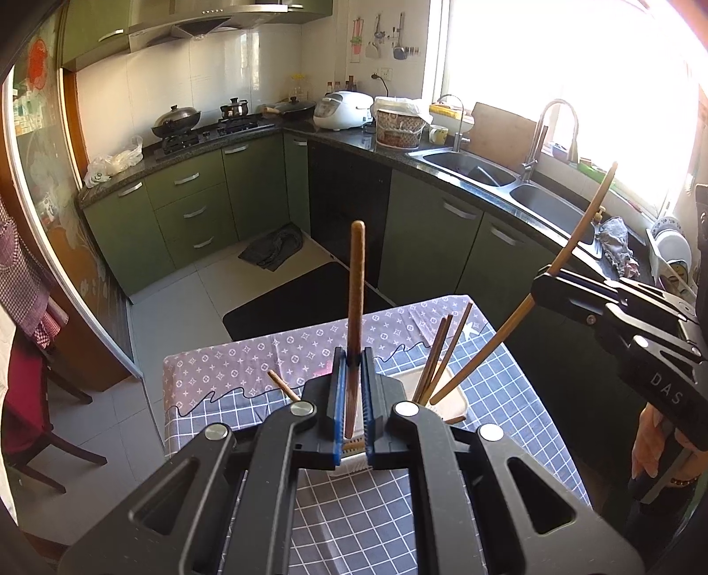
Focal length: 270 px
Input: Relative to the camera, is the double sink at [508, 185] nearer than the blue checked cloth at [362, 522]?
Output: No
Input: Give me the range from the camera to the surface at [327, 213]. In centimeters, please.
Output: 148
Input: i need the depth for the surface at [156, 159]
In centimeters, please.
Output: 109
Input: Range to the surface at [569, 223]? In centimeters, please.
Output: 80
